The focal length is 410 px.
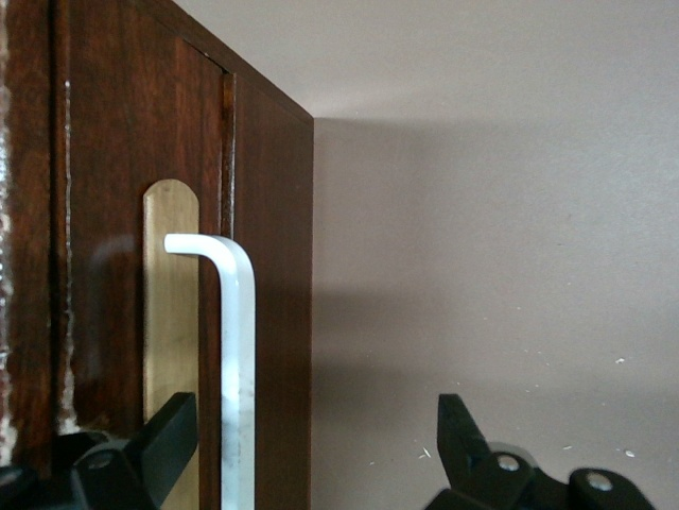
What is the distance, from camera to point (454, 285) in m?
0.27

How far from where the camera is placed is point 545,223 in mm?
253

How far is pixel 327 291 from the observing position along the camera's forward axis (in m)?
0.30

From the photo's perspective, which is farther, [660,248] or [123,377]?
[660,248]

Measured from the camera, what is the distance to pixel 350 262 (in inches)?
11.55

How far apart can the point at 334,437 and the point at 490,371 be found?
0.400 ft

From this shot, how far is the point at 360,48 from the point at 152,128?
0.19 metres

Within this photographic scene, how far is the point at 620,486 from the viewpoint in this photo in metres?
0.09

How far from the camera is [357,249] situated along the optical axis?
0.29 meters

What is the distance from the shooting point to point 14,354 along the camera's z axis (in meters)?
0.11

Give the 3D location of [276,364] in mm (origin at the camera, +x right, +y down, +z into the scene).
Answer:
(-40, 63, 246)

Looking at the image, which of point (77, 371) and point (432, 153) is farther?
point (432, 153)

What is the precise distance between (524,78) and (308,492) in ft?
1.05

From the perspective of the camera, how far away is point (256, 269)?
220mm

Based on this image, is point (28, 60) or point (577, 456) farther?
point (577, 456)

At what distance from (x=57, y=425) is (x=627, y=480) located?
0.499ft

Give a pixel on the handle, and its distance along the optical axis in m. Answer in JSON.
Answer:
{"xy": [239, 361], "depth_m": 0.148}

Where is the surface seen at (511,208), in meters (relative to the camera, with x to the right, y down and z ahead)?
(0.107, -0.032, 0.259)
